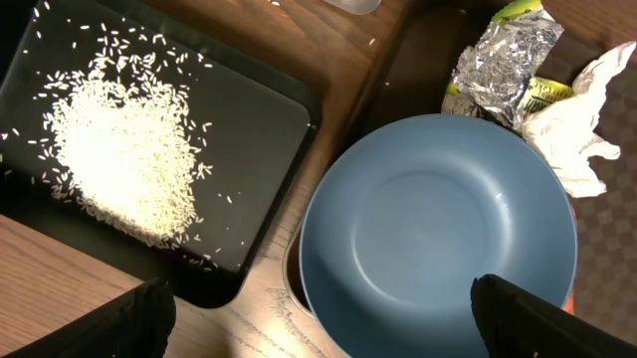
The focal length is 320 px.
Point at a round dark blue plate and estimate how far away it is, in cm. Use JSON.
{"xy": [437, 229], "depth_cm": 27.8}
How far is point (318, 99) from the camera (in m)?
0.27
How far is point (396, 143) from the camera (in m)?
0.25
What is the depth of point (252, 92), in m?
0.27
